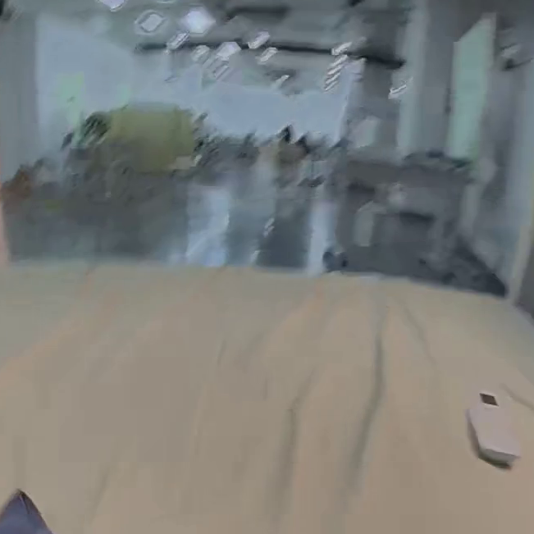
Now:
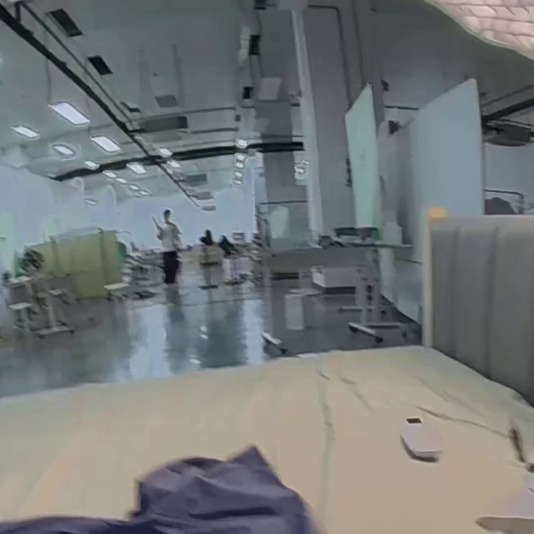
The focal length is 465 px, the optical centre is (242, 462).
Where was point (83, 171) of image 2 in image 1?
[166, 46]
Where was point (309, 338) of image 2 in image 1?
[376, 256]
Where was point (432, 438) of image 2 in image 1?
[508, 432]
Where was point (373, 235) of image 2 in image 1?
[464, 167]
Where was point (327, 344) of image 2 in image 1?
[395, 268]
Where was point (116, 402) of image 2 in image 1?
[127, 290]
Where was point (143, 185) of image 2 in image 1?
[229, 70]
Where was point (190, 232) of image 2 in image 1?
[271, 125]
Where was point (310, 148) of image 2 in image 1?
[413, 67]
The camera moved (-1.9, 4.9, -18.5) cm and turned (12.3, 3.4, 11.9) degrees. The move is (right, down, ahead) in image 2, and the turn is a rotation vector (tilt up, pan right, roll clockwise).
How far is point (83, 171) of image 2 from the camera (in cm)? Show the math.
Same point in image 1: (166, 46)
Lens distortion: too large to triangulate
Depth by eye ~ 639.5 cm
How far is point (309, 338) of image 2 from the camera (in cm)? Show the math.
Same point in image 1: (376, 256)
Lens distortion: too large to triangulate
Depth by eye ~ 366.4 cm
